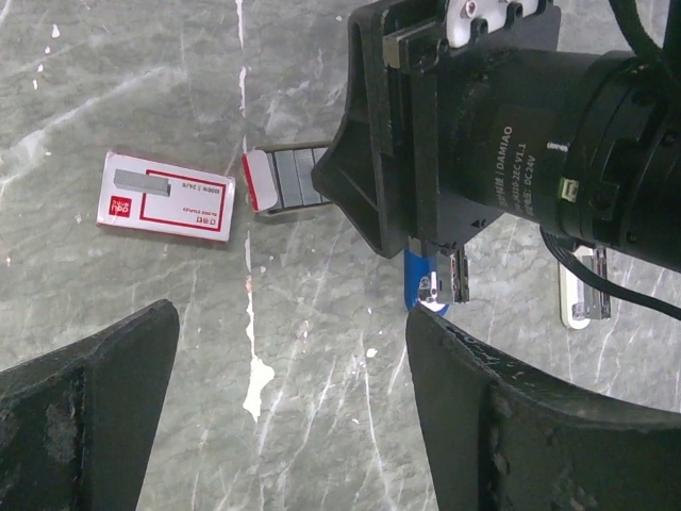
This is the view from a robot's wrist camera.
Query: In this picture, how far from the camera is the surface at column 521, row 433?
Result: 7.1 centimetres
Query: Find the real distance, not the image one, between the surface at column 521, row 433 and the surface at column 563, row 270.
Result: 37.4 centimetres
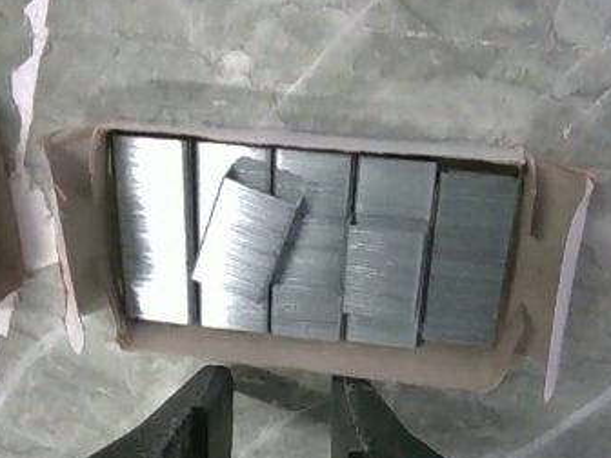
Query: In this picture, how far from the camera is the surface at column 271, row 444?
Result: 15.9 centimetres
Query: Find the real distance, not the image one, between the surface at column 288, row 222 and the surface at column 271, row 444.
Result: 5.2 centimetres
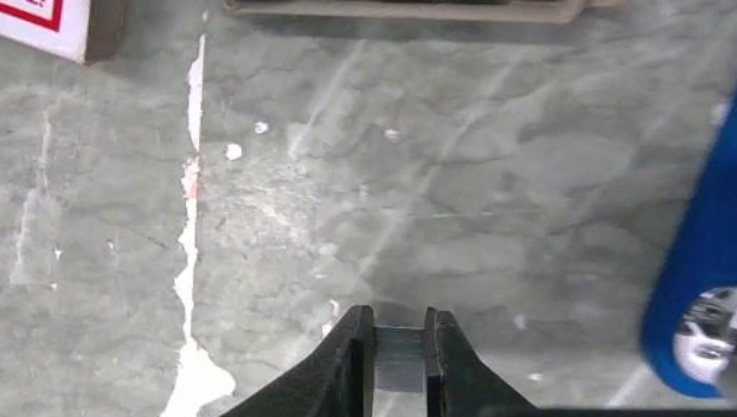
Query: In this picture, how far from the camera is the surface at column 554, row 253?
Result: 15.1 centimetres
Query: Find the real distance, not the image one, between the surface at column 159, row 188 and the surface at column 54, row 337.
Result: 5.3 centimetres
